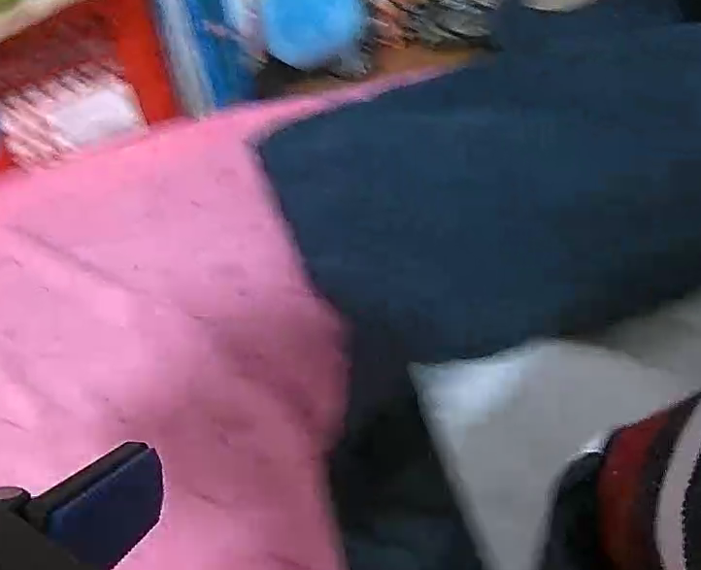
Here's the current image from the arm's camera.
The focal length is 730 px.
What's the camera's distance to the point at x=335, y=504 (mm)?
Approximately 237 mm.
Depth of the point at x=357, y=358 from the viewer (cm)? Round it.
The depth is 27 cm.
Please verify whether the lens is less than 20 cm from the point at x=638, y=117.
No.
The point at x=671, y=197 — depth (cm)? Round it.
Its depth is about 29 cm.
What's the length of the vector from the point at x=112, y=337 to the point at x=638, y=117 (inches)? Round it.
11 in or so.
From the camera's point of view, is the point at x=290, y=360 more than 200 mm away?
Yes.
